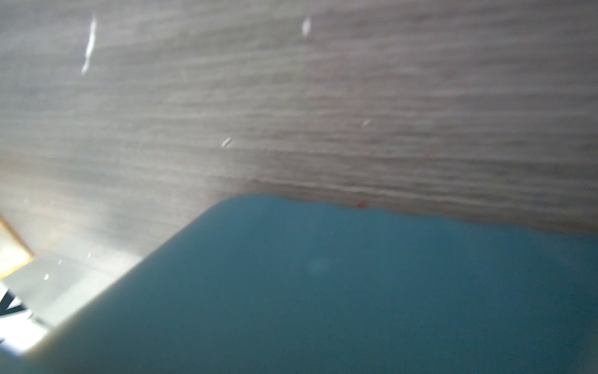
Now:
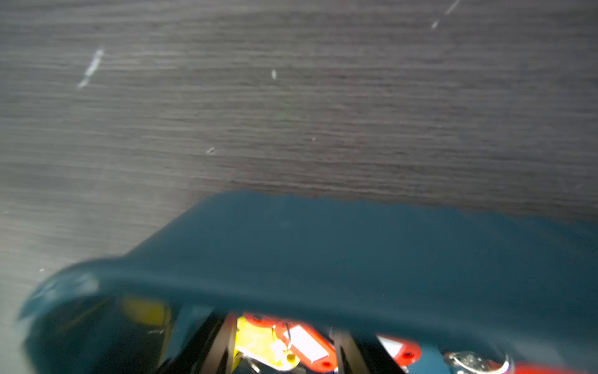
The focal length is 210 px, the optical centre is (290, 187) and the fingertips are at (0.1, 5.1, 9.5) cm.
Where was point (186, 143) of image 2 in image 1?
[198, 133]
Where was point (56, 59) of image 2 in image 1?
[56, 41]
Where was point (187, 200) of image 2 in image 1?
[206, 200]
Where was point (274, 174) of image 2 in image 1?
[307, 172]
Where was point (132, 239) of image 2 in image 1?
[157, 236]
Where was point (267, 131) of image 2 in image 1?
[296, 114]
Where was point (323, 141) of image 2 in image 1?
[379, 126]
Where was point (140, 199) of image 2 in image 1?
[159, 197]
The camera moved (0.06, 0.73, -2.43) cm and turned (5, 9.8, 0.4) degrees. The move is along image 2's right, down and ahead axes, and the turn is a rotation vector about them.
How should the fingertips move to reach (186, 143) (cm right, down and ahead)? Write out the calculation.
In image 1: (198, 133)
Lens distortion: small
Corrected for the turn = (198, 133) rotated by (-5, -9.8, -0.4) degrees = (153, 149)
Parallax in x = 153 - 186 = -33 px
Pixels from centre = 153 - 290 = -137 px
Depth = (focal length · move right - pixels from centre · move ahead) / parallax = (210 · 0.06 - (-137) · (-2.43)) / (-33) = (12.6 - 332.91) / (-33) = -320.31 / (-33) = 9.7 cm
Right of the camera = (x - centre x) · depth / focal length = (186 - 290) · 9.7 / 210 = -4.8 cm
Down from the camera = (y - centre y) · depth / focal length = (143 - 187) · 9.7 / 210 = -2.0 cm
Offset = (right, down, depth) - fingertips = (-4.8, -2.0, 9.7) - (0.1, 5.1, 9.5) = (-4.9, -7.1, 0.2) cm
Would the fingertips close on that exact spot? no
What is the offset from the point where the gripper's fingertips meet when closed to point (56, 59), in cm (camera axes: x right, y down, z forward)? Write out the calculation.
In image 1: (56, 41)
Lens distortion: small
Corrected for the turn = (56, 41) rotated by (-5, -9.8, -0.4) degrees = (-25, 38)
Parallax in x = -25 - 56 = -81 px
Pixels from centre = -25 - 290 = -315 px
Depth = (focal length · move right - pixels from centre · move ahead) / parallax = (210 · 0.06 - (-315) · (-2.43)) / (-81) = (12.6 - 765.45) / (-81) = -752.85 / (-81) = 9.3 cm
Right of the camera ≈ -10.4 cm
Down from the camera ≈ -5.3 cm
Offset = (right, down, depth) - fingertips = (-10.4, -5.3, 9.3) - (0.1, 5.1, 9.5) = (-10.5, -10.4, -0.2) cm
Would the fingertips close on that exact spot? no
